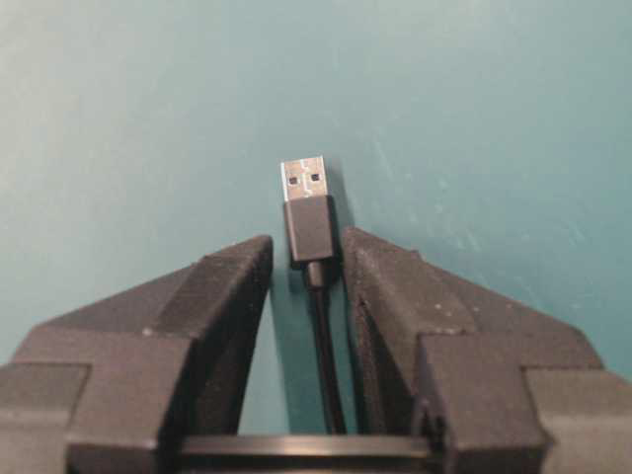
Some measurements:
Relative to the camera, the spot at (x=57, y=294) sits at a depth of 160 mm.
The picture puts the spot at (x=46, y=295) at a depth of 161 mm.
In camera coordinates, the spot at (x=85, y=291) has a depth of 158 mm.
